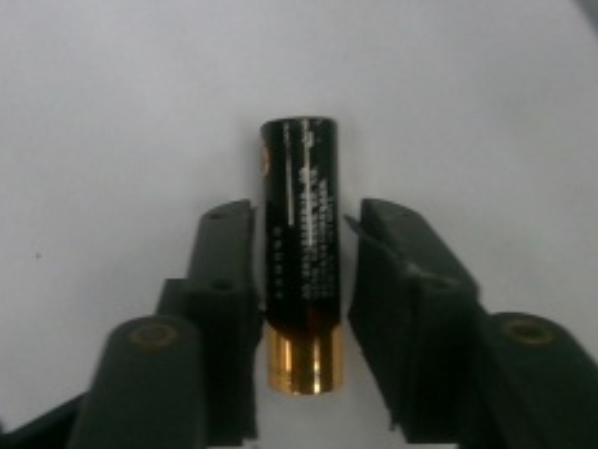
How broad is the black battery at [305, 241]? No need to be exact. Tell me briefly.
The black battery at [305, 241]: about 1 cm.
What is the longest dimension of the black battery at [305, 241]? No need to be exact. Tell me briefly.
About 5 cm, I think.
